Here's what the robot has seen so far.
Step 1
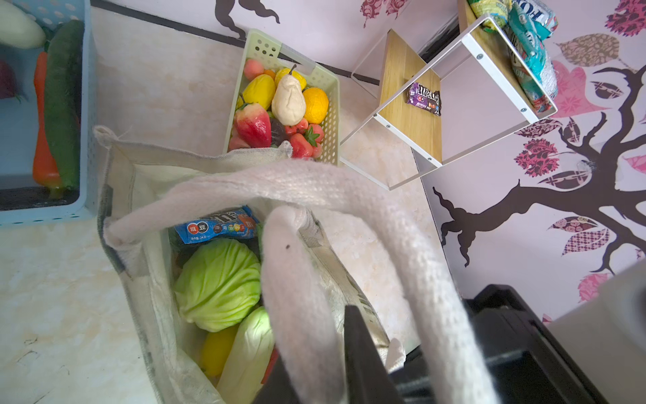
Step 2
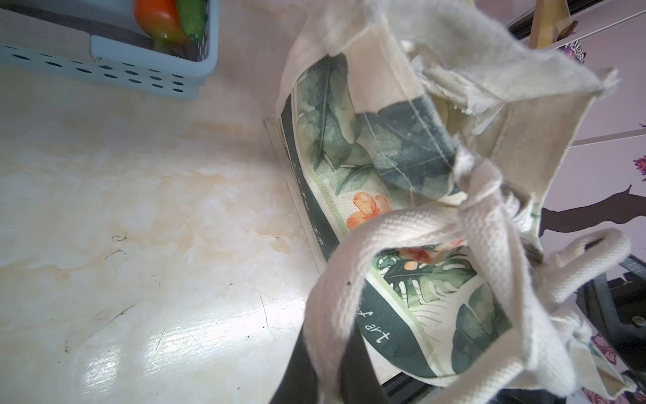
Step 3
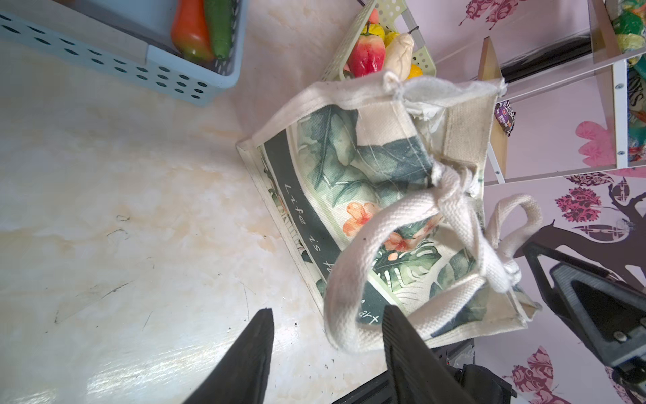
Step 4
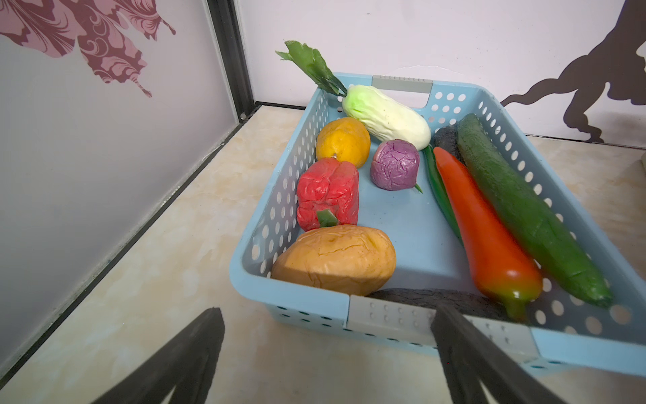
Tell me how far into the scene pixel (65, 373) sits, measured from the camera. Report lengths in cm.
15.1 centimetres
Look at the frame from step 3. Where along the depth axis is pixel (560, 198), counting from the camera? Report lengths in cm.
61.2 centimetres
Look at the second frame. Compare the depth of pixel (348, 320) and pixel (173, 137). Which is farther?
pixel (173, 137)
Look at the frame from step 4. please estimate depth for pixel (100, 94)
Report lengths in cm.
23.9 centimetres
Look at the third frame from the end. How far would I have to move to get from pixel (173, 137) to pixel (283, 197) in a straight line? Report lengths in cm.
12.5 centimetres
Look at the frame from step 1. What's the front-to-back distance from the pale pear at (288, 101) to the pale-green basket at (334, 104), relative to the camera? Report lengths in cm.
9.1 centimetres
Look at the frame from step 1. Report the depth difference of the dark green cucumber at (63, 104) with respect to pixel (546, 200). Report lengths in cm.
-28.6 centimetres
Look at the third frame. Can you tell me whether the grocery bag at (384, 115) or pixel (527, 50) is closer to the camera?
the grocery bag at (384, 115)
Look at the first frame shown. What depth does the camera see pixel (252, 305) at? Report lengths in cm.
27.7 centimetres
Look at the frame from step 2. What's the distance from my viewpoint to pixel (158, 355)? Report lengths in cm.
20.4 centimetres
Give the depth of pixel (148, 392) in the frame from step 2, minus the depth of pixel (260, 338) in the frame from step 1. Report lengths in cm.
-7.3 centimetres
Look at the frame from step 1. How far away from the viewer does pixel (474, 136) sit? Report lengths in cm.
66.1 centimetres
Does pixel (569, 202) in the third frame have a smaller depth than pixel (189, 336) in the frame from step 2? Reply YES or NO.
NO
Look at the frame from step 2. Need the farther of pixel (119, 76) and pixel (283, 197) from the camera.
pixel (283, 197)
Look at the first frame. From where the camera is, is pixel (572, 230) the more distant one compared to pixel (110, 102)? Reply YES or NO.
YES
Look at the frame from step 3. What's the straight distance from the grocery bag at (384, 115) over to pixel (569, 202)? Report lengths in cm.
79.1 centimetres
